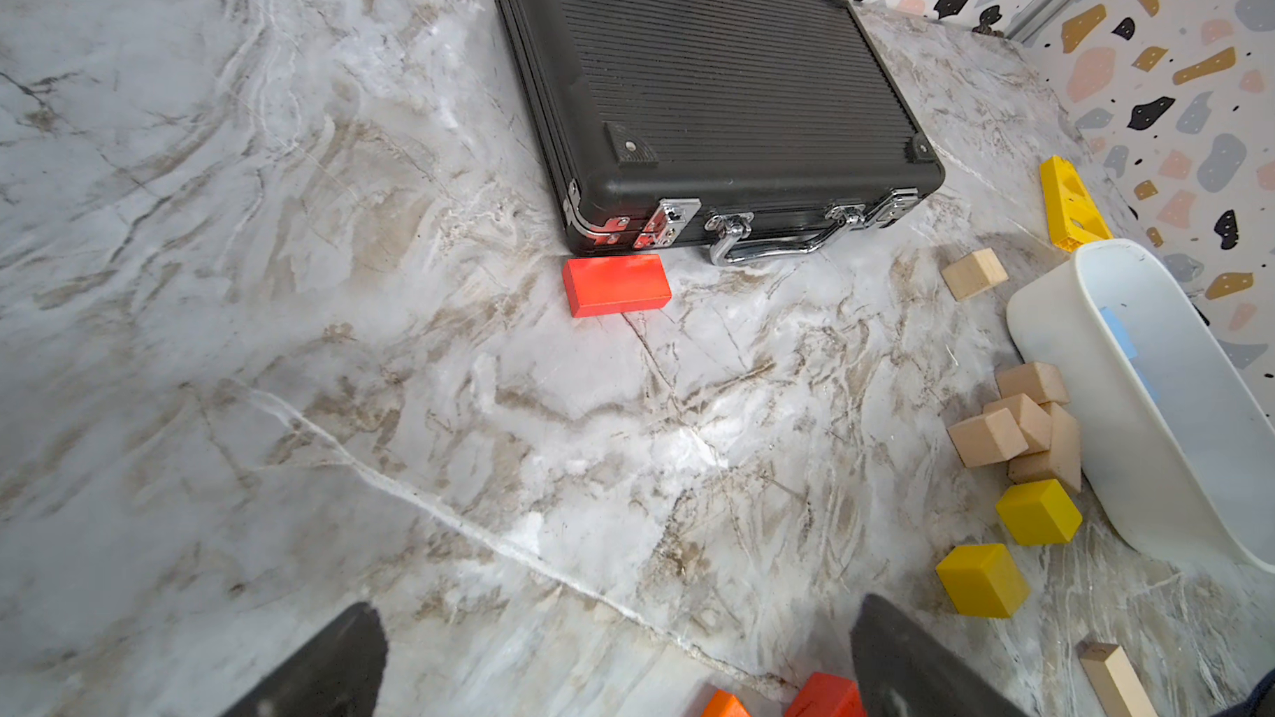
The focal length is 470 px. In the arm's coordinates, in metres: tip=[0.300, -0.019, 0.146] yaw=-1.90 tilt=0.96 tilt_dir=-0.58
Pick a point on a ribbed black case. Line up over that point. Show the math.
Ribbed black case: pixel (711, 92)
Going straight down, the gripper lands at: (516, 608)
Error right in the image ~ 0.084 m
Error up in the image ~ 0.267 m
Image right, in the arm's axes = (cos(yaw), sin(yaw)) = (cos(-1.90), sin(-1.90)) = (-0.323, -0.946)
Image up, in the arm's axes = (-sin(yaw), cos(yaw)) = (0.946, -0.323)
Move = error right * image right + error up * image up = 0.084 * (-0.323, -0.946) + 0.267 * (0.946, -0.323) = (0.225, -0.166) m
New position = tip + move = (0.300, -0.019) + (0.225, -0.166) = (0.525, -0.185) m
Length of the move = sqrt(0.225**2 + (-0.166)**2) = 0.280 m
Lined up before the move (within 0.02 m)? 0.280 >= 0.02, so no
